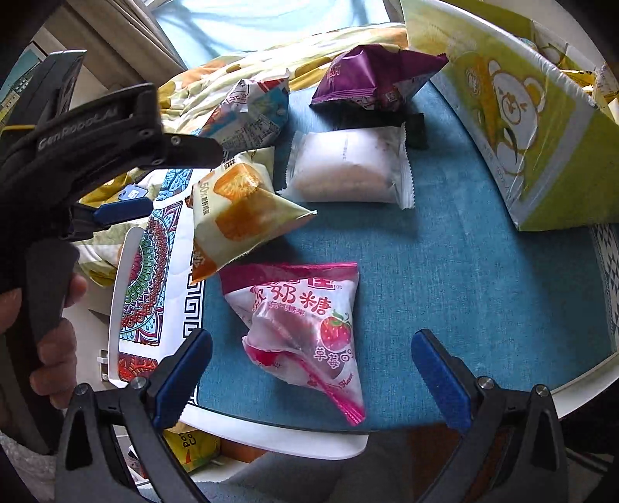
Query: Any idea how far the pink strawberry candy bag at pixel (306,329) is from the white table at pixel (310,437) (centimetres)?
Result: 8.2
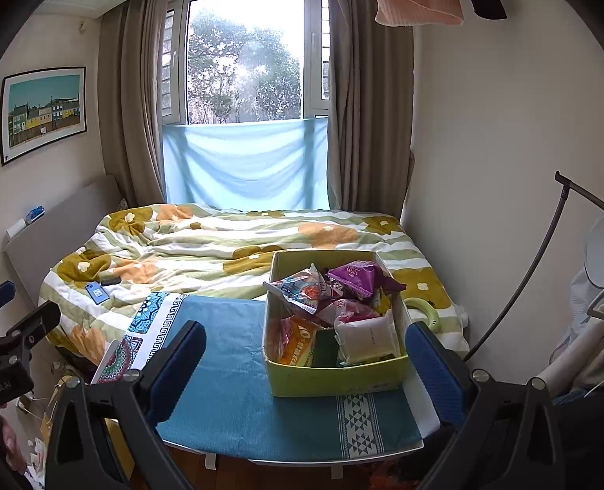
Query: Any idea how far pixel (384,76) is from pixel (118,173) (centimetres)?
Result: 190.0
